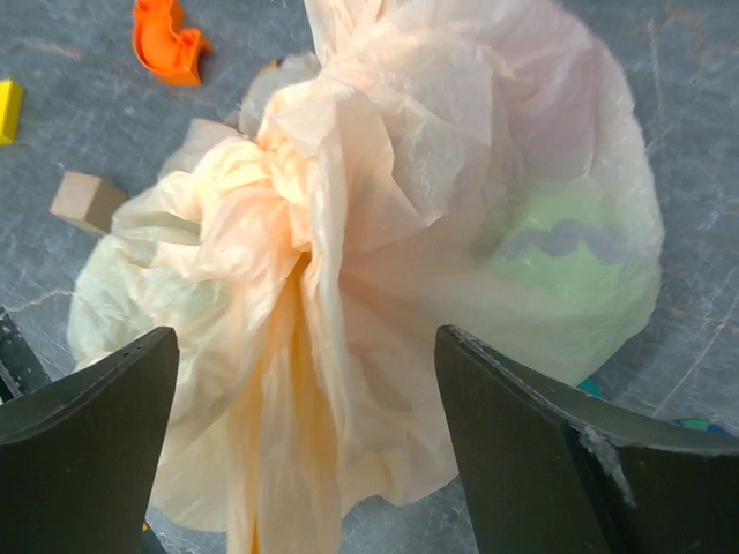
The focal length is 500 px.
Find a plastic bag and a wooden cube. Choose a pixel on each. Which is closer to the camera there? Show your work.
Plastic bag: pixel (430, 199), depth ≈ 15.0 cm
Wooden cube: pixel (87, 202), depth ≈ 31.1 cm
Comparison: 15.0 < 31.1
Answer: plastic bag
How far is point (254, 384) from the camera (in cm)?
14.3
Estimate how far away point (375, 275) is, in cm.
15.7
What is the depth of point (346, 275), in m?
0.153
